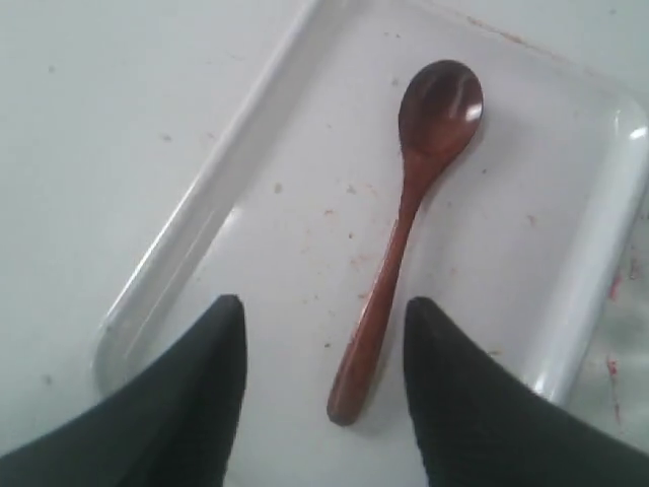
### In the photo, does the dark reddish-brown wooden spoon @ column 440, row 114 appear to the left of the hand?
A. Yes
B. No
B

### In the photo, does the white tray @ column 519, row 233 appear to the left of the hand?
A. Yes
B. No
B

### How much approach distance remains between the fingertips and the white tray @ column 519, row 233?
A. 5.1in
B. 2.6in
A

### Tell me whether the dark reddish-brown wooden spoon is above or below the gripper axis in the wrist view, and how far.
A. up 1.4in
B. down 1.4in
A

### remaining TCP advance to the dark reddish-brown wooden spoon?
A. 9.2in
B. 5.9in
B

